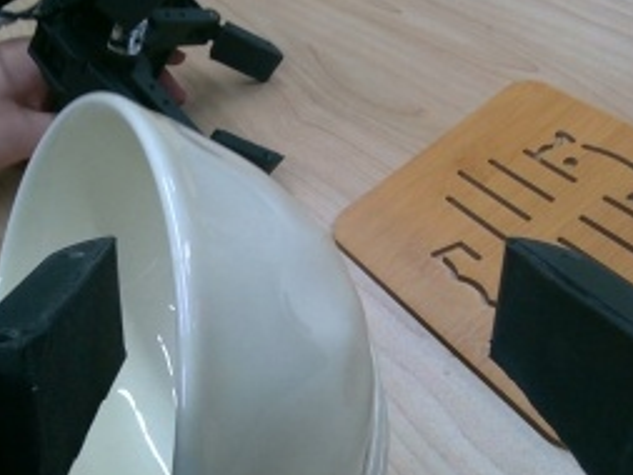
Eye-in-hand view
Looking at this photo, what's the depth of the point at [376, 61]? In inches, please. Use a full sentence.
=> The depth of the point at [376, 61] is 13.1 in.
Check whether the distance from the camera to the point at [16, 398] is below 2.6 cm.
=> No.
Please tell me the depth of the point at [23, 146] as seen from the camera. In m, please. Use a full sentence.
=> In camera coordinates, the point at [23, 146] has a depth of 0.278 m.
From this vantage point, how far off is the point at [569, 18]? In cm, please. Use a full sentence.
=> The camera sees the point at [569, 18] at a depth of 32.2 cm.
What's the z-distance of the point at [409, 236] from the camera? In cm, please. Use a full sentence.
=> The point at [409, 236] appears at a camera distance of 25.6 cm.
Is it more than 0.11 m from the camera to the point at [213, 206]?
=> No.
